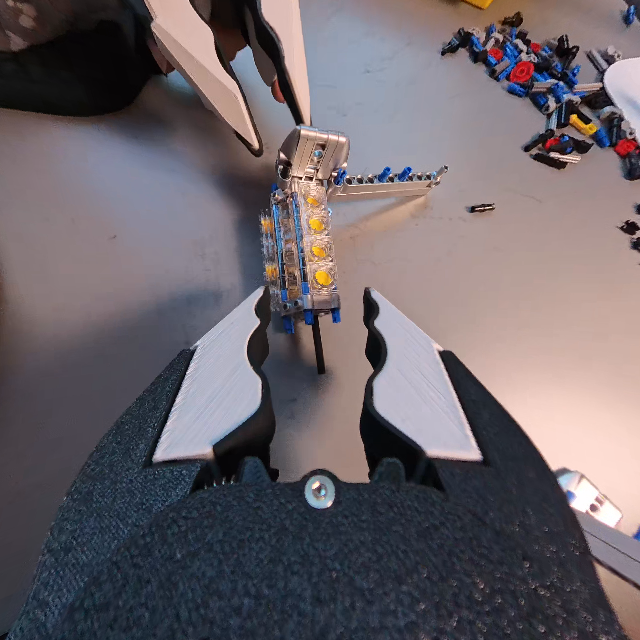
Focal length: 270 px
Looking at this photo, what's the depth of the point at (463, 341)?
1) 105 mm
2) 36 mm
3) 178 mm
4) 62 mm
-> 3)
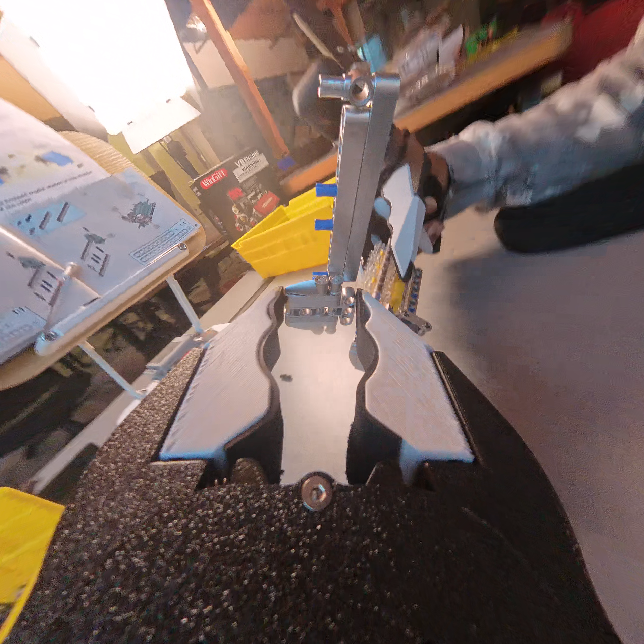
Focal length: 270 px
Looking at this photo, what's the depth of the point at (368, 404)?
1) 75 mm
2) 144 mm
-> 1)
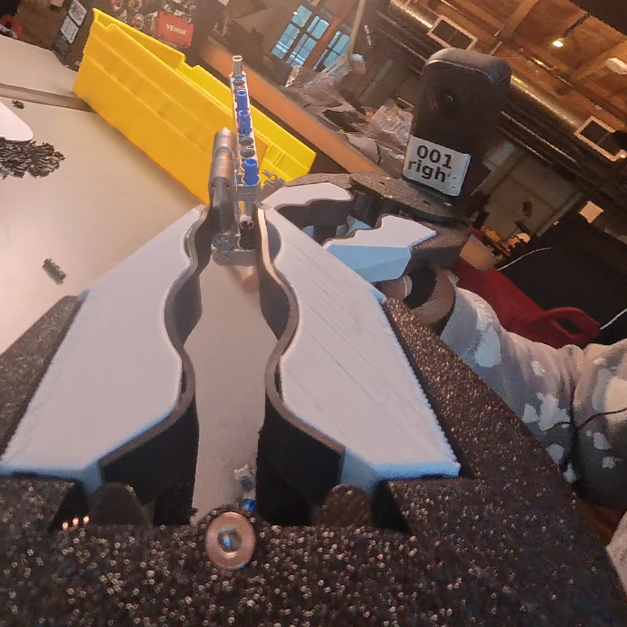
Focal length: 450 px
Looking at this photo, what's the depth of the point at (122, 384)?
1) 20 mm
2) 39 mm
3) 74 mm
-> 3)
